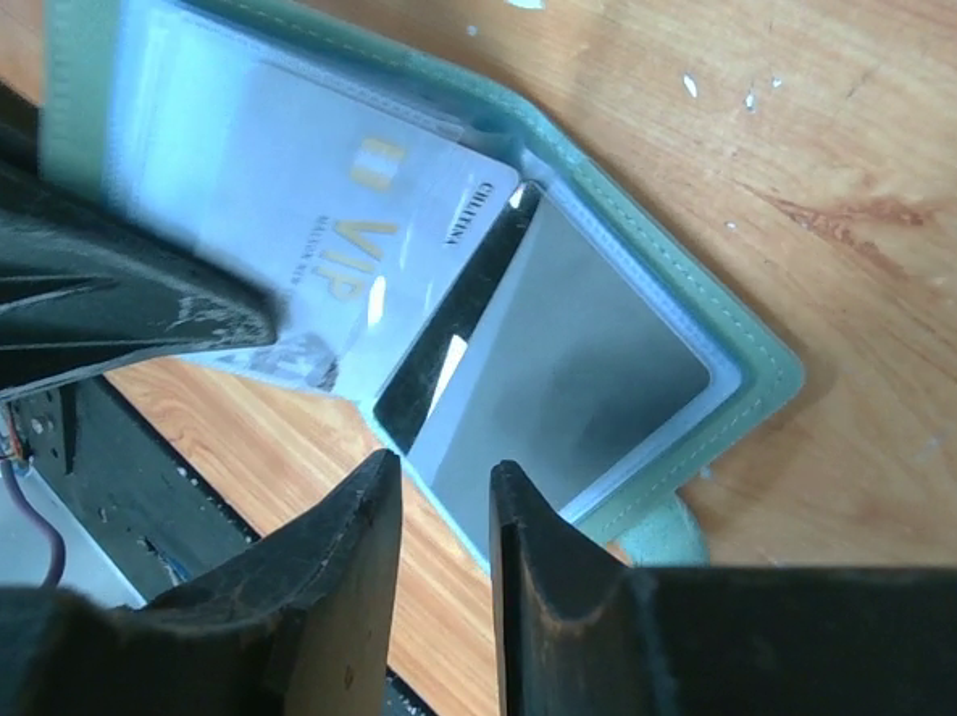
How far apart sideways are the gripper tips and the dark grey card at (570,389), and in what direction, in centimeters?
Close to 2.8 centimeters to the right.
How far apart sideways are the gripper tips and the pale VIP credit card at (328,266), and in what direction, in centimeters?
Close to 2.6 centimeters to the left.
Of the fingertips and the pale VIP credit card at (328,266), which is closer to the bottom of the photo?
The fingertips are nearer the bottom of the photo than the pale VIP credit card at (328,266).
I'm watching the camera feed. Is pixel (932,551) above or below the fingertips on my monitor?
Pixel (932,551) appears below the fingertips in the 2D image.
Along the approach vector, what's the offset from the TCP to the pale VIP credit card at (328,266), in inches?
Roughly 1.4 inches.
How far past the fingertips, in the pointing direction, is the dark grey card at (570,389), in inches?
Around 0.5 inches to go.
